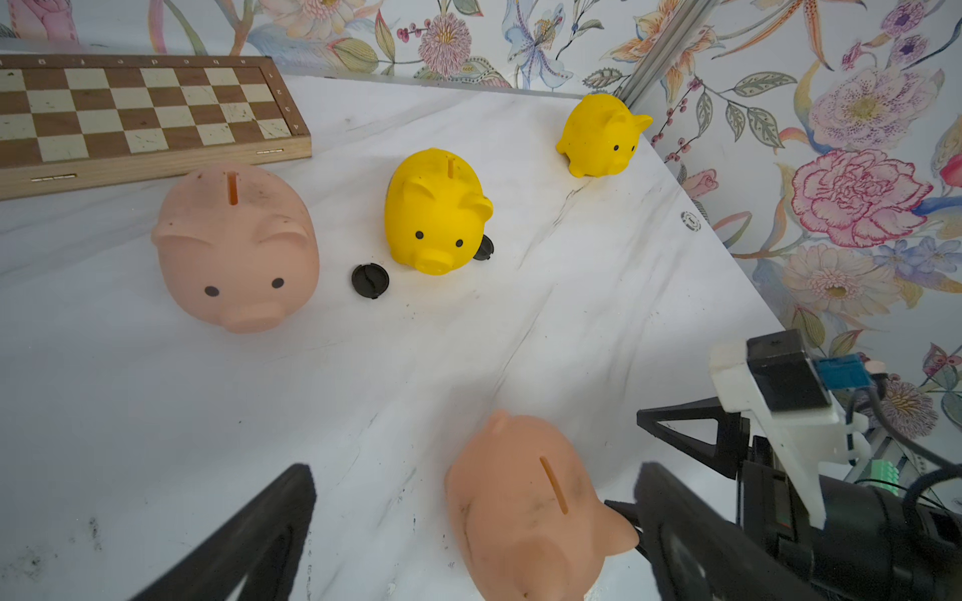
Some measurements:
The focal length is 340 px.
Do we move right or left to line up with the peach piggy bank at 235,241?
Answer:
Left
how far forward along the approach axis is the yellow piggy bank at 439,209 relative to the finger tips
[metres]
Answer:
0.225 m
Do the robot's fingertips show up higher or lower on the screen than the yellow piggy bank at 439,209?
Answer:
Lower
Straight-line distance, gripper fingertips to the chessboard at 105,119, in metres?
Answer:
0.416 m
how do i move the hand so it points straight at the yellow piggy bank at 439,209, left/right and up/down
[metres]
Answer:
0.032 m to the left; 0.017 m up
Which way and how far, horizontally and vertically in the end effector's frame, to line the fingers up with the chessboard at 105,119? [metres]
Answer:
0.317 m to the left; 0.082 m up
